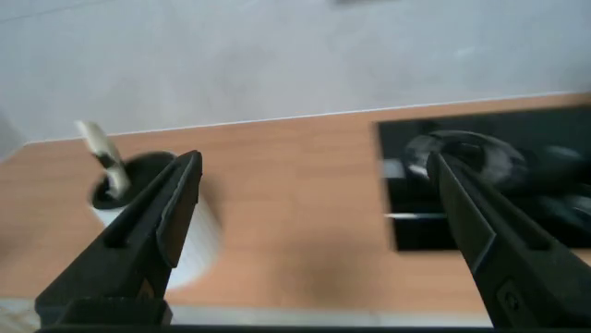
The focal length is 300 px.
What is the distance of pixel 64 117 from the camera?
1.05 meters

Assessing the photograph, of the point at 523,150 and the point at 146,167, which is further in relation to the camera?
the point at 523,150

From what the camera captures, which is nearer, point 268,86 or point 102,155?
point 102,155

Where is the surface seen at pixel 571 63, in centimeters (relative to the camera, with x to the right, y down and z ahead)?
(70.8, -26.2, 75.9)

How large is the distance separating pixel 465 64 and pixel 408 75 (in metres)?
0.14

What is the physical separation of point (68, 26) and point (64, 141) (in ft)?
1.50

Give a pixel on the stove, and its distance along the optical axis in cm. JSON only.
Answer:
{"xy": [500, 176], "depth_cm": 61.6}

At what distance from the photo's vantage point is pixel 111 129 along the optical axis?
1.05 metres

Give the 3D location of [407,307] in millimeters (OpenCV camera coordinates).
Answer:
(175, 214, 456)

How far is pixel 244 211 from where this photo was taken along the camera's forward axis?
2.163 feet

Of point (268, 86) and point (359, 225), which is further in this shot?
point (268, 86)

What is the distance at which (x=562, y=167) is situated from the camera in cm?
61.1

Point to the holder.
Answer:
(189, 245)

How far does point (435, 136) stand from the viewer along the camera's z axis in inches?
29.04

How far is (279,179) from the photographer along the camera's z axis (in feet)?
2.37

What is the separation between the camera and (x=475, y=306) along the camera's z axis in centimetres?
44.5

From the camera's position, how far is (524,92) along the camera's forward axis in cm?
81.9

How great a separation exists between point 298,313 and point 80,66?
943mm

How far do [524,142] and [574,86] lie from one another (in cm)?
29.4
